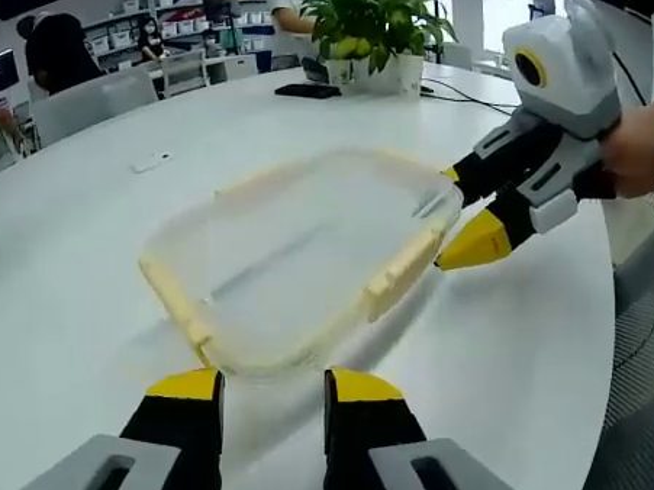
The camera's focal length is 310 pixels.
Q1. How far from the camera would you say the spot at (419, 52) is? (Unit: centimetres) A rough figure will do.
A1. Depth: 61 cm.

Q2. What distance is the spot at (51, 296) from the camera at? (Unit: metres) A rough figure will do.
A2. Around 0.18 m.

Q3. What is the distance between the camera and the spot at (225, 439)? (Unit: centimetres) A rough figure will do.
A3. 13 cm.

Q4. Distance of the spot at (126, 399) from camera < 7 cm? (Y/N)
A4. N.

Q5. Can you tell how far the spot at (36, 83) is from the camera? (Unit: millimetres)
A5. Roughly 1205 mm.

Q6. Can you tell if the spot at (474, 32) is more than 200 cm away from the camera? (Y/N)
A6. Y.

